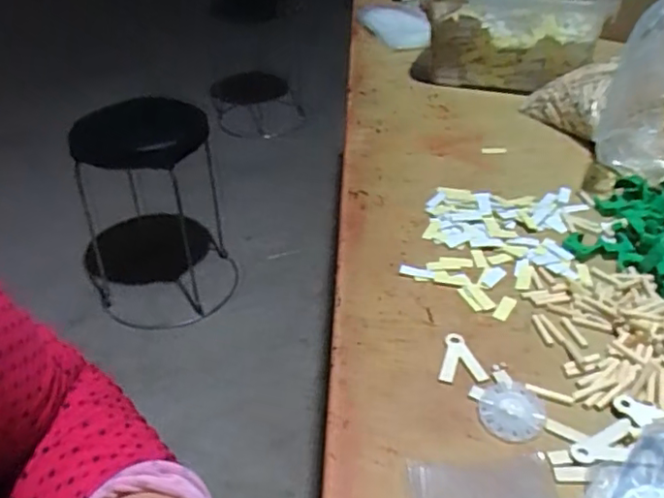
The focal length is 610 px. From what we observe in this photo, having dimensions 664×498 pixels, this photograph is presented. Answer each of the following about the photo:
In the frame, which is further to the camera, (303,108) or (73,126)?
(303,108)

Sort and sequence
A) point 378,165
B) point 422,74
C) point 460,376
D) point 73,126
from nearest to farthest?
1. point 460,376
2. point 378,165
3. point 422,74
4. point 73,126

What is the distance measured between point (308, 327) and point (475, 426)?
1070 millimetres

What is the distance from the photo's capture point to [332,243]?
173.9 cm

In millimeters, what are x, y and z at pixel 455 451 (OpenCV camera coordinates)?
(72, 119, 354)

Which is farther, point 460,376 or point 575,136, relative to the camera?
point 575,136

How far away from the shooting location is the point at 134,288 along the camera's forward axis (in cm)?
153.7

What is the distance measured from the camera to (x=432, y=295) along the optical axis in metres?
0.47

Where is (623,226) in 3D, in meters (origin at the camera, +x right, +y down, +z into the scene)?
(0.251, -0.020, 0.516)

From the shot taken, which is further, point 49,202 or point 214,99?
point 214,99

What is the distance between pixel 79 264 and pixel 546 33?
121.7 cm

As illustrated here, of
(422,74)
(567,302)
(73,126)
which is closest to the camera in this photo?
(567,302)

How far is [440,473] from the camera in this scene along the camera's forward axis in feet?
1.12

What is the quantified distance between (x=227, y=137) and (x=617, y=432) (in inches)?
74.11

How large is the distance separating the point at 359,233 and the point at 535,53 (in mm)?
365

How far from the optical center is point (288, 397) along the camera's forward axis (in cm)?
126.5

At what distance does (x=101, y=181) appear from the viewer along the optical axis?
56.76 inches

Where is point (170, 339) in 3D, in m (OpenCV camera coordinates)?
(-0.372, 0.209, 1.413)

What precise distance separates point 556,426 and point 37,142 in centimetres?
133.5

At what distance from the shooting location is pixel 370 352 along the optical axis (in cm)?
41.7

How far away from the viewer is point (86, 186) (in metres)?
1.40

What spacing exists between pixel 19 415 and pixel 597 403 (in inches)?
12.96

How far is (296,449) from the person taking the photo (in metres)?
1.17
